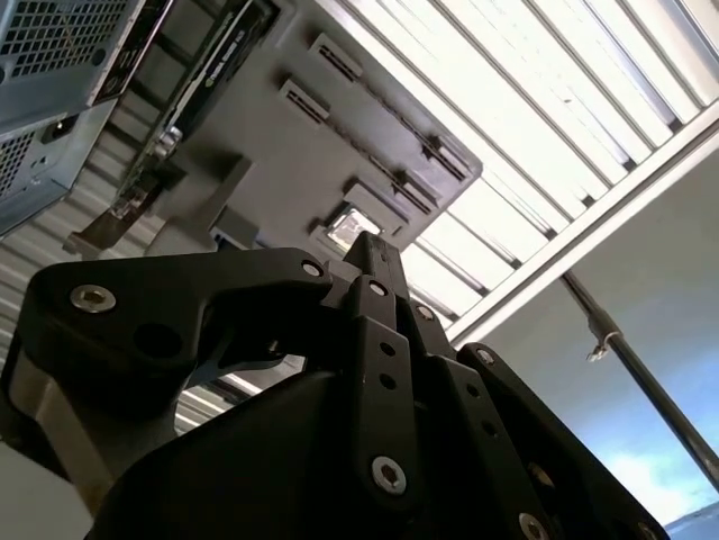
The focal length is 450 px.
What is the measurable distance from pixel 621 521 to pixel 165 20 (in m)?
0.356

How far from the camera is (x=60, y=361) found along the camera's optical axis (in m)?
0.065

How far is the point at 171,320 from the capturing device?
75 millimetres

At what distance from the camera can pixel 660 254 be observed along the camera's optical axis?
3.244 ft

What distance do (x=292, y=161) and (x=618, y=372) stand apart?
1186 mm

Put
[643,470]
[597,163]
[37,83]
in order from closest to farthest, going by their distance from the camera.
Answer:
[37,83], [597,163], [643,470]

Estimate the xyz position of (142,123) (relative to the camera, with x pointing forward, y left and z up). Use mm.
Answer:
(336, 165, 111)

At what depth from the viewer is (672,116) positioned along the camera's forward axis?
335 mm

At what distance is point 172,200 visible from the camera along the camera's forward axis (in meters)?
0.363

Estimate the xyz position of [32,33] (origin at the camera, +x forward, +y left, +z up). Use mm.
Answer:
(179, 133, 96)

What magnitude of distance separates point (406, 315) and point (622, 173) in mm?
323

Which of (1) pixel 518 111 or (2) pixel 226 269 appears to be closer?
(2) pixel 226 269

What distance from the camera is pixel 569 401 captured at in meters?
1.259

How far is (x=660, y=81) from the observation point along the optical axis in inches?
12.64

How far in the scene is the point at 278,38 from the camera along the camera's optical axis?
296mm

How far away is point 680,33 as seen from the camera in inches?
11.99

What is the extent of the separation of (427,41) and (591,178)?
0.173m

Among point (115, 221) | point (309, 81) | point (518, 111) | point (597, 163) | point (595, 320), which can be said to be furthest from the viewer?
point (595, 320)

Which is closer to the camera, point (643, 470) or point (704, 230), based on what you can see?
point (704, 230)

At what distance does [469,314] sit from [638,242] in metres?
0.746

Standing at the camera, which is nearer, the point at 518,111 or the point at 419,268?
the point at 518,111

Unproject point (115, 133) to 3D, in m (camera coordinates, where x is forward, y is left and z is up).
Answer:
(0.339, 0.188, 0.105)

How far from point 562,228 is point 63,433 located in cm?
39.2
